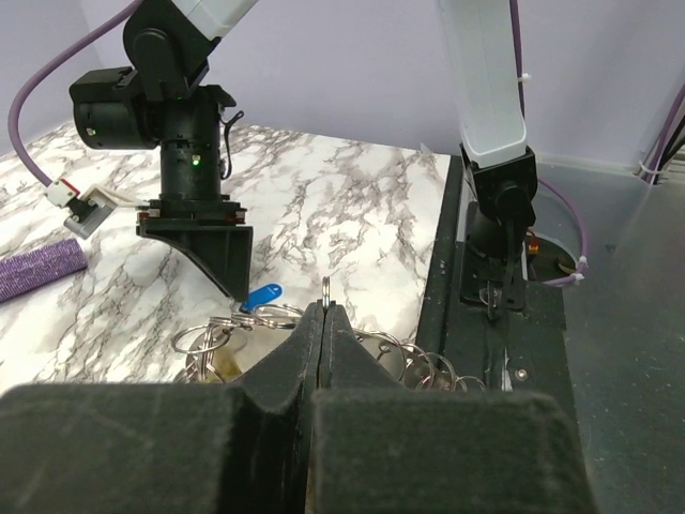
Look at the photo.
Q: Along the viewing direction, how far away is the point at column 301, row 484 (mm)? Digits only.
A: 67
Q: Is the point at column 72, row 248 more distant from the camera than 220 mm?
A: yes
Q: Looking at this photo, is the point at column 236, row 194 farther from the camera than the point at column 273, row 291?
A: yes
Q: Depth to the point at column 542, row 82, please. (Unit: mm) Digits only.
A: 659
Q: Estimate the camera's range to the point at column 293, row 174. (Unit: mm) Digits only.
A: 663
Q: From this vantage point, how far off is the point at column 452, row 99 (mm)? Digits only.
A: 713
Q: Taking depth into account, what's the distance between the point at column 542, row 82 and the point at column 72, row 248 (mm)? Digits only.
A: 703
